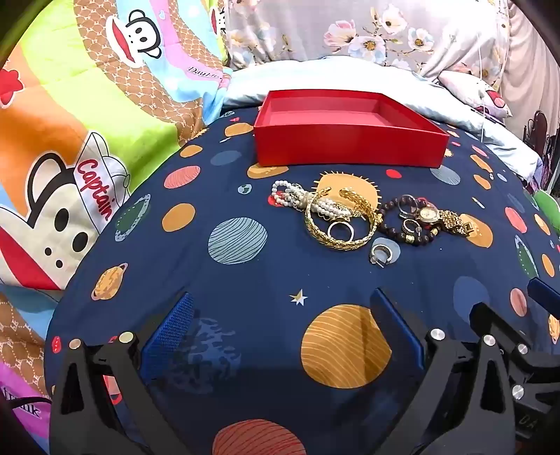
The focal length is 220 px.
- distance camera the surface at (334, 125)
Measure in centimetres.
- around 19.8 centimetres
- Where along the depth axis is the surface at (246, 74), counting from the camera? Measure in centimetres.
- around 73.6 centimetres
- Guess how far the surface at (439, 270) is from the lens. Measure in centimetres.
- around 13.1 centimetres
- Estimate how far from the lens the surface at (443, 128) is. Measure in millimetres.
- around 361 millimetres
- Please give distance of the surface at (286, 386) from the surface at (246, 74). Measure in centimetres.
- around 98.9 centimetres
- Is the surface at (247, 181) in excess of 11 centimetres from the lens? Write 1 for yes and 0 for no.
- 1
